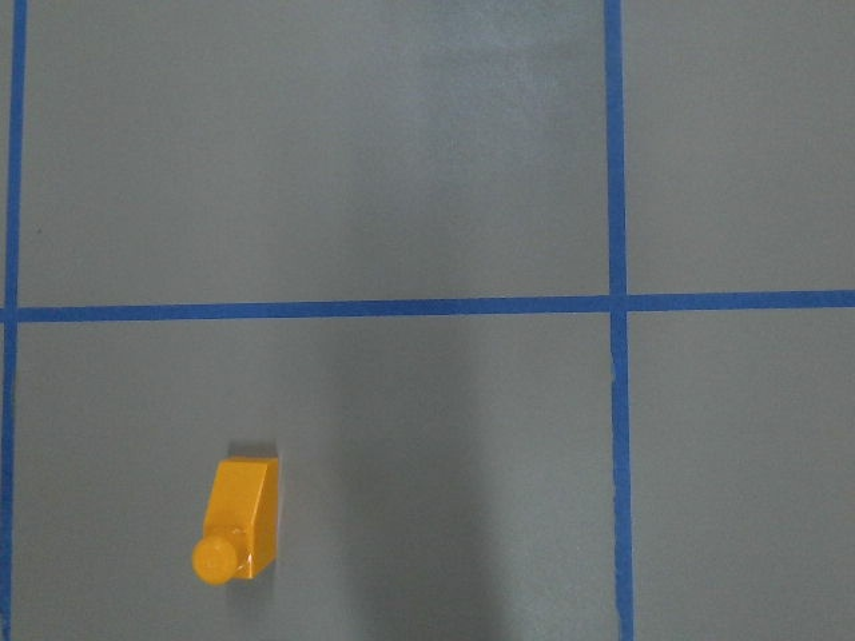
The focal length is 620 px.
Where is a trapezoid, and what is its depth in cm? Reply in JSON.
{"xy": [241, 521], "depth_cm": 35.7}
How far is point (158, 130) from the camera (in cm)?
41.1
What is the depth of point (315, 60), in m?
0.400
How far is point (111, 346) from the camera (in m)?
0.410
